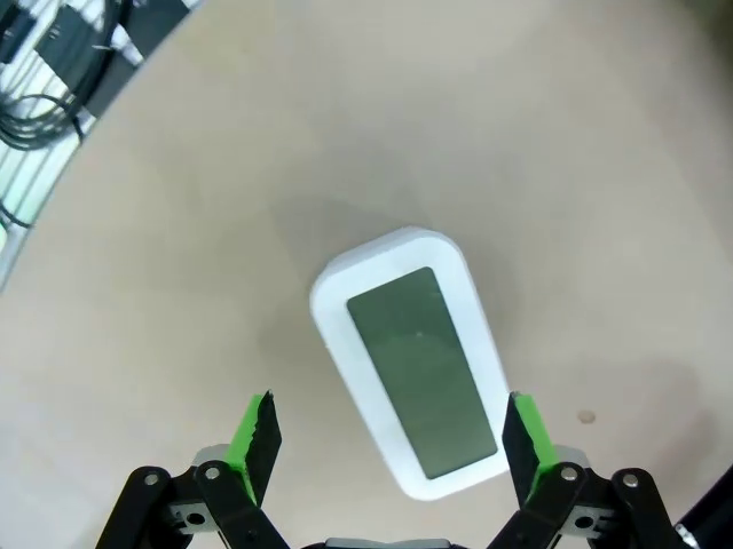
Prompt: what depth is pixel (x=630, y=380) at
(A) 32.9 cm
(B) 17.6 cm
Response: (B) 17.6 cm

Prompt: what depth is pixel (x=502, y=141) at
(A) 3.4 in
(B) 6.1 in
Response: (B) 6.1 in

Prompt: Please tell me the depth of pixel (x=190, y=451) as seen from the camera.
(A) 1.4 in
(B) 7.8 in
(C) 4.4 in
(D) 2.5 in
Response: (B) 7.8 in

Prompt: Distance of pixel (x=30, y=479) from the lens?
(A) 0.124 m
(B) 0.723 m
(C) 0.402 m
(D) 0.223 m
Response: (D) 0.223 m

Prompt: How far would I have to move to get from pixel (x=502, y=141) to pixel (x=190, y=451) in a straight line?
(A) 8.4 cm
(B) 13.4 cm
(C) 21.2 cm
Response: (C) 21.2 cm

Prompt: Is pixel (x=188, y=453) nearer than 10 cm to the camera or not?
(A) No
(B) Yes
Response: (A) No

